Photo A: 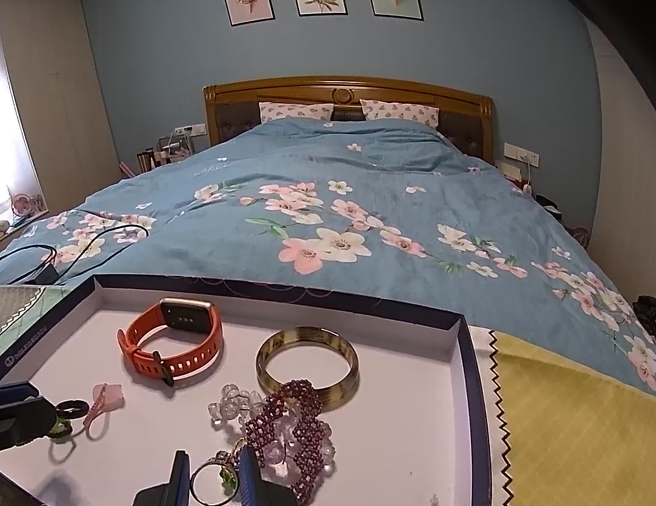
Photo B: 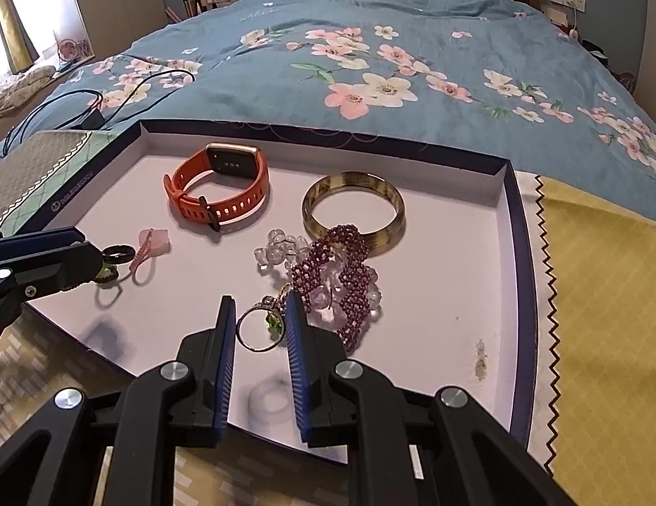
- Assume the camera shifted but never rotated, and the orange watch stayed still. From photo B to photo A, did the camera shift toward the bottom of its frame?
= no
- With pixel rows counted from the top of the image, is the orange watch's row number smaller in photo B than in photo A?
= yes
